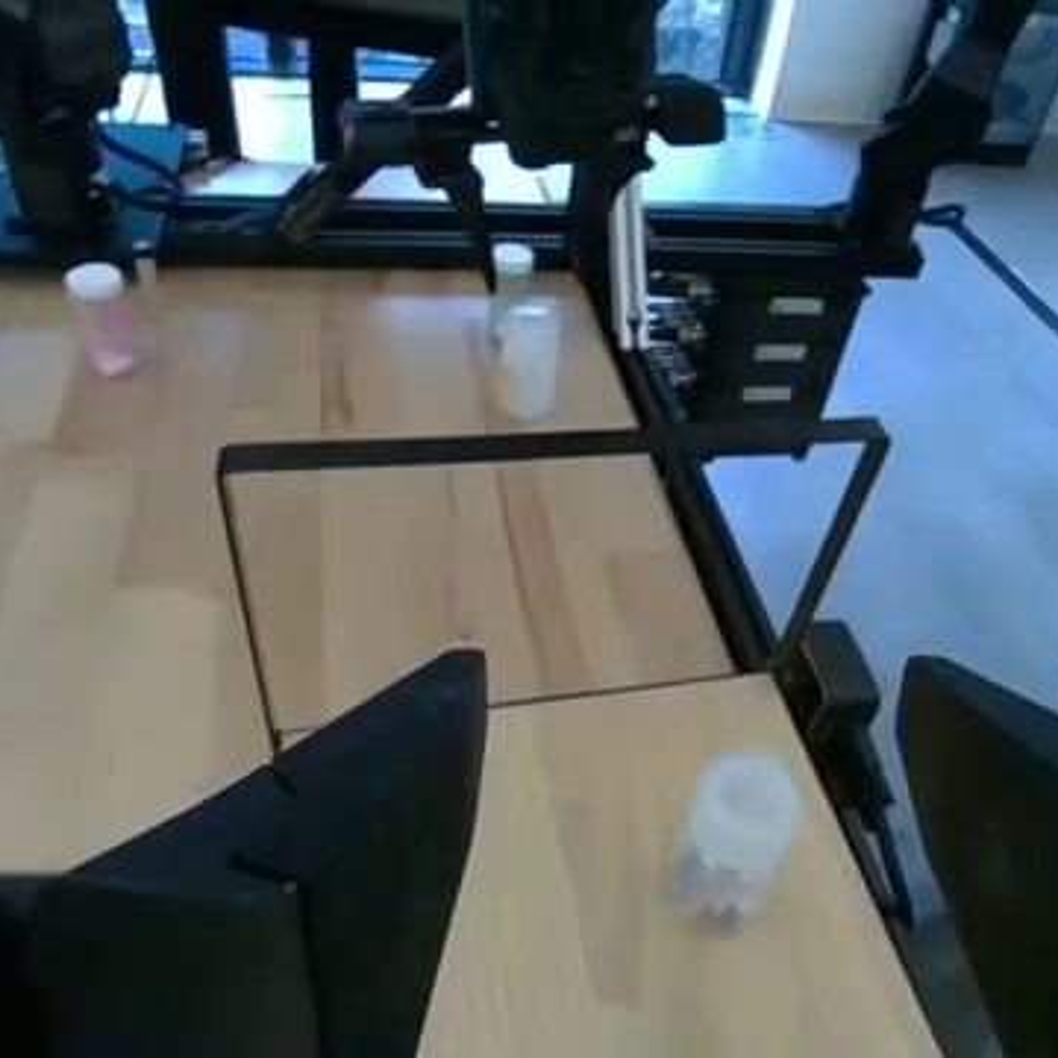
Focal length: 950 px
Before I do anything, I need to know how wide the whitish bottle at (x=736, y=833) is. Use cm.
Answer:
I'd say 3.2 centimetres.
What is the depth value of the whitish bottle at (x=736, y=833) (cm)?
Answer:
I'd estimate 28.3 centimetres.
